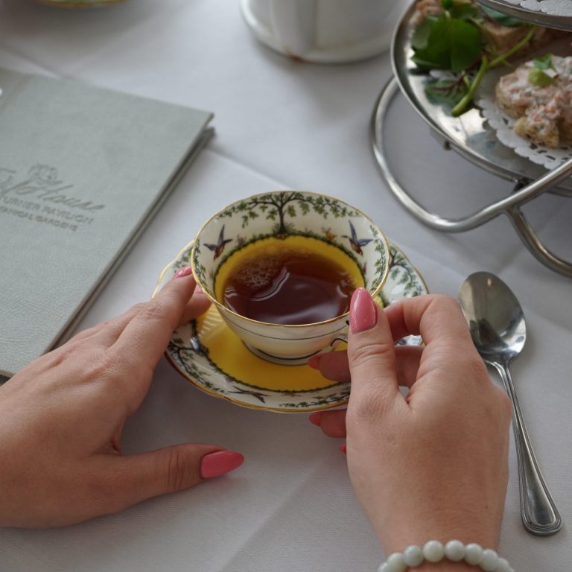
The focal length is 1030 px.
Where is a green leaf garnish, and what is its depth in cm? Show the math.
Location: (447, 45)
Endpoints: (414, 50), (481, 39)
Size in the image = √((481 − 414)² + (50 − 39)²) = 68 px
Real size ≈ 4.3 cm
Depth = focal length × real size ÷ size in the image = 1030 × 4.3 ÷ 68 = 65.1 cm
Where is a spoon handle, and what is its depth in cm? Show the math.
Location: (530, 473)
Endpoints: (502, 364), (545, 535)
Size in the image = √((545 − 502)² + (535 − 364)²) = 176 px
Real size ≈ 8.4 cm
Depth = focal length × real size ÷ size in the image = 1030 × 8.4 ÷ 176 = 49.2 cm
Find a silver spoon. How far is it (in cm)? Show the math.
Location: (499, 352)
Endpoints: (481, 272), (546, 533)
Size in the image = √((546 − 481)² + (533 − 272)²) = 269 px
Real size ≈ 14.3 cm
Depth = focal length × real size ÷ size in the image = 1030 × 14.3 ÷ 269 = 54.8 cm
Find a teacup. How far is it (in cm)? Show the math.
Location: (290, 231)
Endpoints: (196, 281), (386, 243)
Size in the image = √((386 − 196)² + (281 − 243)²) = 194 px
Real size ≈ 9.9 cm
Depth = focal length × real size ÷ size in the image = 1030 × 9.9 ÷ 194 = 52.6 cm
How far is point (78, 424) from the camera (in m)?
0.47
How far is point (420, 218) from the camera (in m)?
0.62
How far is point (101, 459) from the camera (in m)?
0.47
